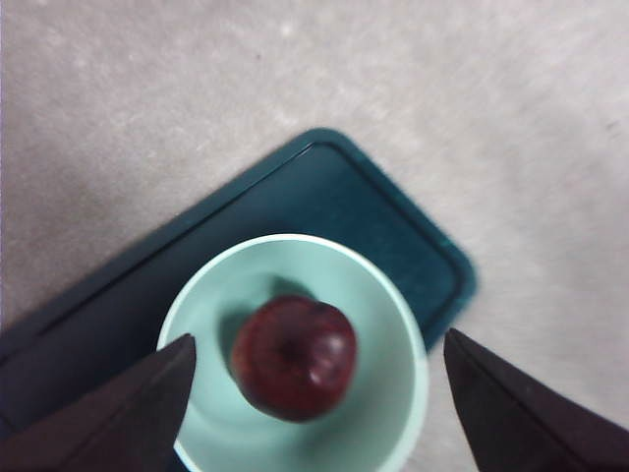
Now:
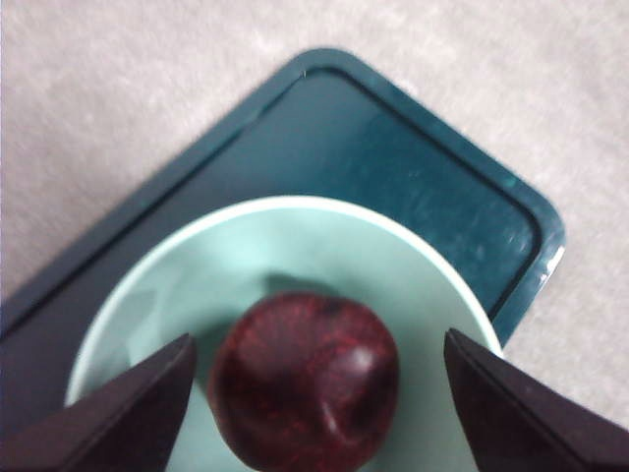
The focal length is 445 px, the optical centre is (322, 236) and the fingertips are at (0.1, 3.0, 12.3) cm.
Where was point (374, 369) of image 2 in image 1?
[344, 348]
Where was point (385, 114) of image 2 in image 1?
[364, 182]
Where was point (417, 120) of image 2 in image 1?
[386, 190]
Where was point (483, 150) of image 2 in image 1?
[429, 218]
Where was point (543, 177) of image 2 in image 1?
[469, 242]
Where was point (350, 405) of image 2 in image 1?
[327, 367]
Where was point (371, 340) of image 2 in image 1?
[343, 331]
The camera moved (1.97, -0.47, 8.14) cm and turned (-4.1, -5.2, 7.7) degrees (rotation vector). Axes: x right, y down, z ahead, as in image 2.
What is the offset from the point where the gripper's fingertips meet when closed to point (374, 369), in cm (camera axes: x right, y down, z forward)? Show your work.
In image 1: (344, 348)
Lens distortion: small
Corrected for the turn = (344, 348) rotated by (4.1, 5.2, -7.7) degrees = (397, 309)
Shift in y = 309 - 369 = -60 px
Pixels from centre = 309 - 236 = 73 px
Depth = (focal length * move down - pixels from centre * move ahead) / shift = (445 * (-0.47) - 73 * 8.14) / (-60) = (-209.15 - 594.22) / (-60) = -803.37 / (-60) = 13.4 cm
Right of the camera = (x - centre x) * depth / focal length = (374 - 322) * 13.4 / 445 = 1.6 cm
Down from the camera = (y - centre y) * depth / focal length = (369 - 236) * 13.4 / 445 = 4.0 cm
Offset = (right, down, depth) - fingertips = (1.6, 4.0, 13.4) - (0.1, 3.0, 12.3) = (1.5, 1.0, 1.1) cm
Would the fingertips close on that exact spot? maybe
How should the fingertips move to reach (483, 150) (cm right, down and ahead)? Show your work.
In image 1: (429, 218)
Lens distortion: small, but the parallax is too slight for a reliable depth
Depth: about 22.3 cm
Right of the camera = (x - centre x) * depth / focal length = (483 - 322) * 22.3 / 445 = 8.1 cm
Down from the camera = (y - centre y) * depth / focal length = (150 - 236) * 22.3 / 445 = -4.3 cm
Offset = (right, down, depth) - fingertips = (8.1, -4.3, 22.3) - (0.1, 3.0, 12.3) = (8.0, -7.3, 10.0) cm
Would the fingertips close on that exact spot? no
